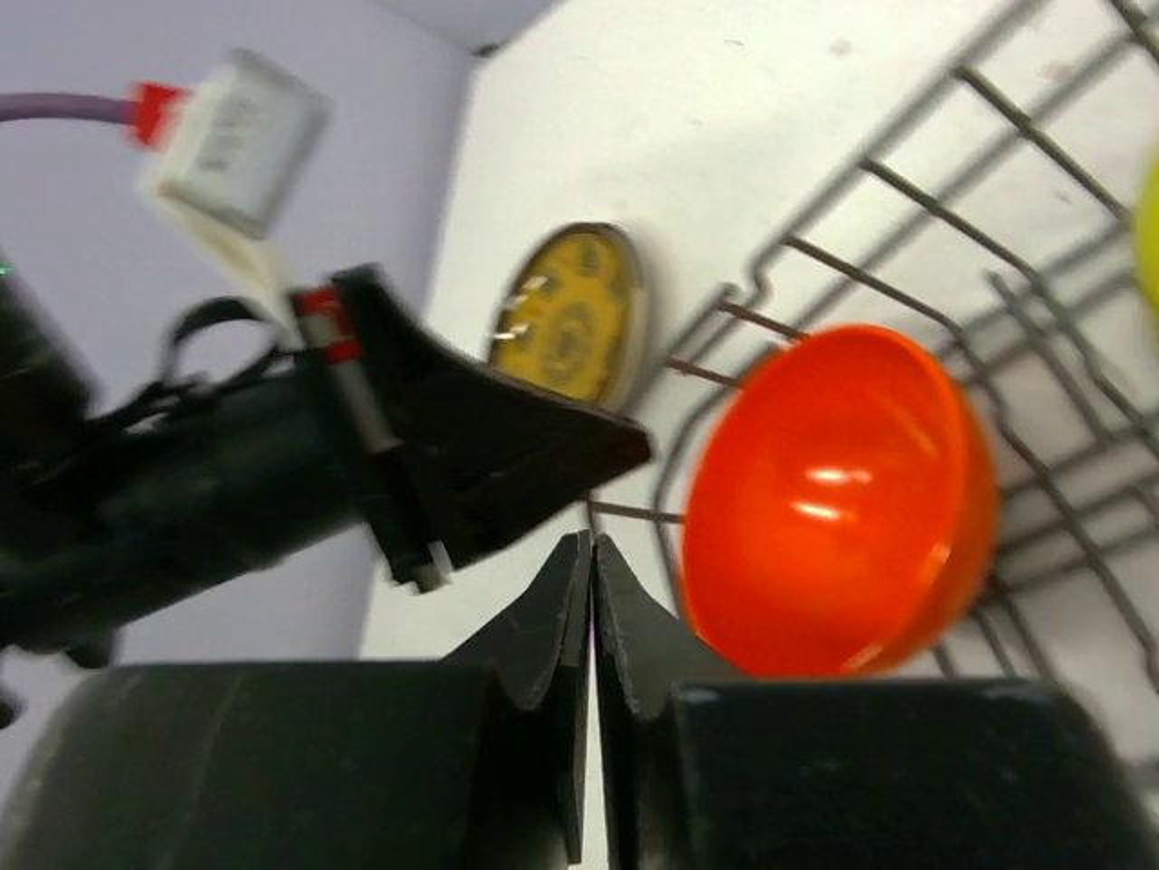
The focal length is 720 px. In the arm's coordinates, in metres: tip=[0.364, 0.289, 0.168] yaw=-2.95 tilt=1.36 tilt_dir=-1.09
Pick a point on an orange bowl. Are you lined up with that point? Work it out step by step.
Orange bowl: pixel (842, 512)
Where the gripper would land if lowered vertically: (880, 577)
Offset right in the picture ≈ -0.014 m
Offset up in the picture ≈ 0.024 m
Picture right, in the arm's axes = (cos(yaw), sin(yaw)) = (cos(-2.95), sin(-2.95)) = (-0.982, -0.190)
Picture up, in the arm's axes = (-sin(yaw), cos(yaw)) = (0.190, -0.982)
Move = offset right × picture right + offset up × picture up = -0.014 × (-0.982, -0.190) + 0.024 × (0.190, -0.982) = (0.018, -0.021) m
Goal = tip + move = (0.364, 0.289) + (0.018, -0.021) = (0.382, 0.268) m
Length of the move = √(0.018² + (-0.021)²) = 0.028 m
Lined up (within 0.02 m)? 0.028 ≥ 0.02, so no
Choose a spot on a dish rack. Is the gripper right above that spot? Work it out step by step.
Dish rack: pixel (1036, 318)
Where the gripper would land if lowered vertically: (880, 577)
Offset right in the picture ≈ 0.039 m
Offset up in the picture ≈ 0.085 m
Picture right, in the arm's axes = (cos(yaw), sin(yaw)) = (cos(-2.95), sin(-2.95)) = (-0.982, -0.190)
Picture up, in the arm's axes = (-sin(yaw), cos(yaw)) = (0.190, -0.982)
Move = offset right × picture right + offset up × picture up = 0.039 × (-0.982, -0.190) + 0.085 × (0.190, -0.982) = (-0.022, -0.091) m
Goal = tip + move = (0.364, 0.289) + (-0.022, -0.091) = (0.342, 0.198) m
Length of the move = √((-0.022)² + (-0.091)²) = 0.094 m
Lined up (within 0.02 m)? 0.094 ≥ 0.02, so no
